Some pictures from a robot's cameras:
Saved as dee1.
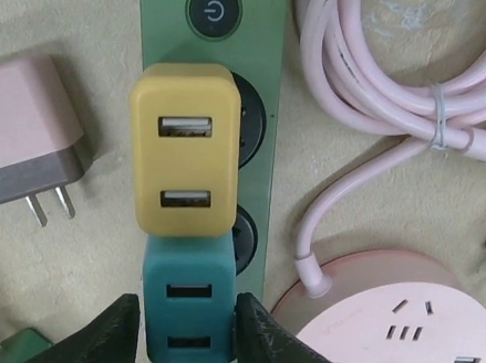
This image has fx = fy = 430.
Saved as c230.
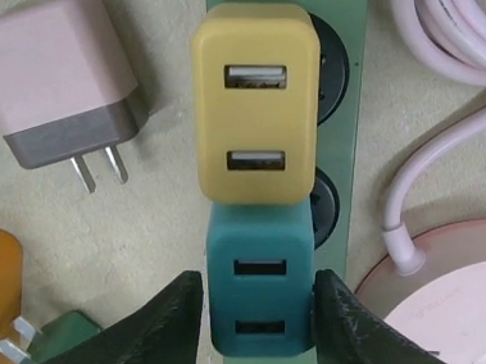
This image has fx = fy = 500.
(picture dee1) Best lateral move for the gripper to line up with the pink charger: left.
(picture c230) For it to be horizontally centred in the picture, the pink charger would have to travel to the right.
